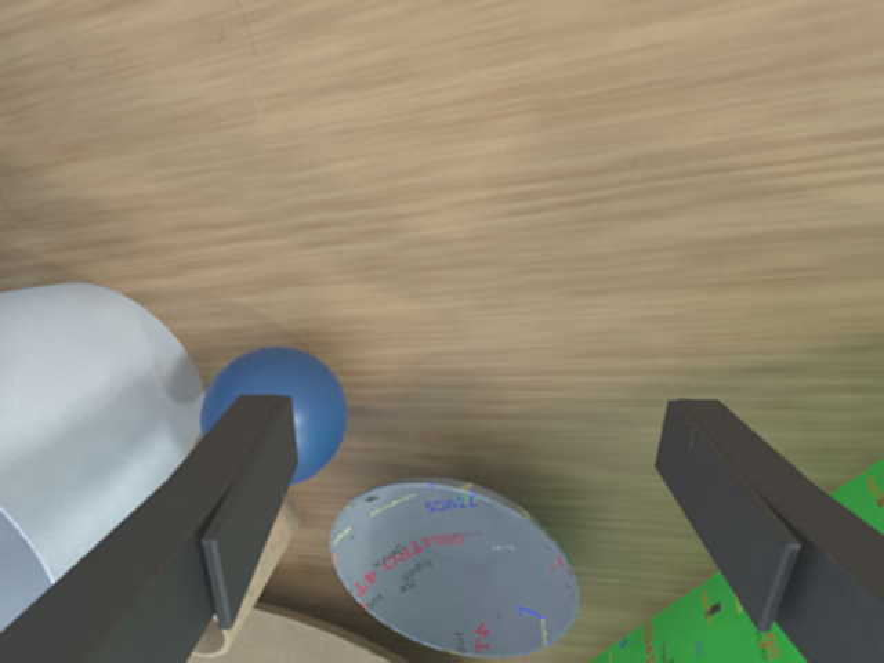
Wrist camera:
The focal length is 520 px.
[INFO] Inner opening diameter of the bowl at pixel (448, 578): 8.2 cm
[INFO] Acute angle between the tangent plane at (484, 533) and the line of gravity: 90°
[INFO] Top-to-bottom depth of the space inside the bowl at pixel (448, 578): 2.1 cm
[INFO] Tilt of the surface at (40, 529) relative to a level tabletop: 89°
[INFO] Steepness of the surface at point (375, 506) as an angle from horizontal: 42°
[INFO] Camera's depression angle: 58°
